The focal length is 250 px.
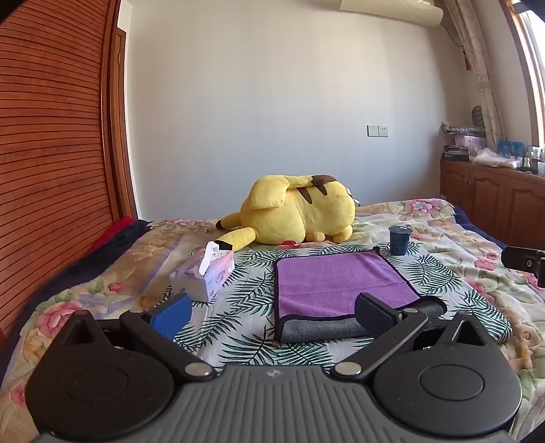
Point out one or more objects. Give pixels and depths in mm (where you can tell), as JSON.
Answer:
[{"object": "leaf-print cloth", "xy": [238, 303], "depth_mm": 453}, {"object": "bed", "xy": [460, 245], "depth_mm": 648}, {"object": "dark blue cup", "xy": [399, 240], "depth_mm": 587}, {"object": "tissue box", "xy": [207, 277], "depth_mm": 453}, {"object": "slatted wooden door", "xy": [51, 153]}, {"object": "yellow plush toy", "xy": [293, 215], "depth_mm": 759}]

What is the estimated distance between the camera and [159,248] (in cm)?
72.1

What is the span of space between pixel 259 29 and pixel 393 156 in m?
1.34

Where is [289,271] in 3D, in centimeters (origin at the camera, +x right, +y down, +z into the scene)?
(3.2, 7.7, 56.0)

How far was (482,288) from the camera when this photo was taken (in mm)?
423

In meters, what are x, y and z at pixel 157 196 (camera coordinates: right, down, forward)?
(-0.888, -0.297, 1.750)

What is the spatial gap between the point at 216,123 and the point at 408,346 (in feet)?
5.80

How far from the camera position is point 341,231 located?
78.9 cm

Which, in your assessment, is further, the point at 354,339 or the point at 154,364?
the point at 354,339

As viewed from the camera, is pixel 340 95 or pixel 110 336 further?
pixel 340 95

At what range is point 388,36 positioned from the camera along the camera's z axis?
131.2 centimetres

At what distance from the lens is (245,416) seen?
0.04m

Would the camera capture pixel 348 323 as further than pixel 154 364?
Yes

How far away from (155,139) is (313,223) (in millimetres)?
1451

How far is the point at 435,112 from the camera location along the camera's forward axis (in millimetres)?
1488

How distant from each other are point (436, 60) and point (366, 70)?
0.69 meters

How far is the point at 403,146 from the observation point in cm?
159.6

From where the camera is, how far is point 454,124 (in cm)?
150.3
